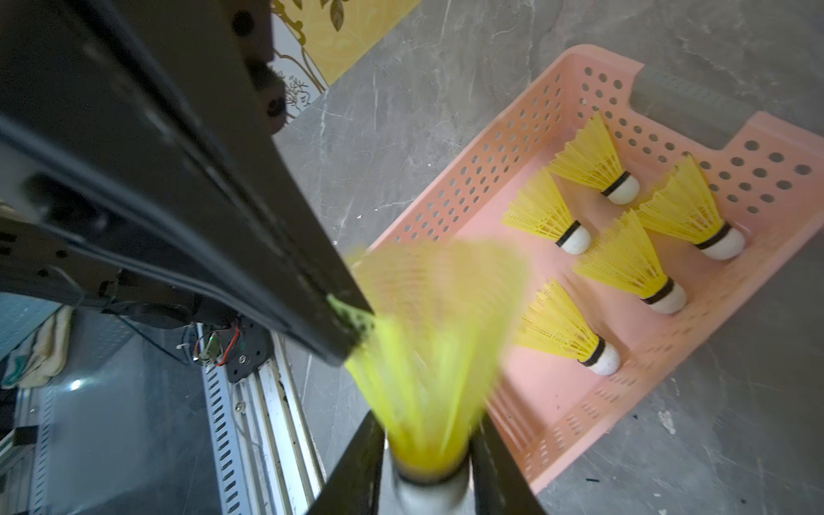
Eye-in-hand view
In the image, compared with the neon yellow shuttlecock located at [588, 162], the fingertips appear lower.
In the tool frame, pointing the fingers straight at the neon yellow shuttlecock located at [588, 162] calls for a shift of 0.150 m right and 0.044 m up.
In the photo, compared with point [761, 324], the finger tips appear lower.
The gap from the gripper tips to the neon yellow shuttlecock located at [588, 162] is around 0.264 m.
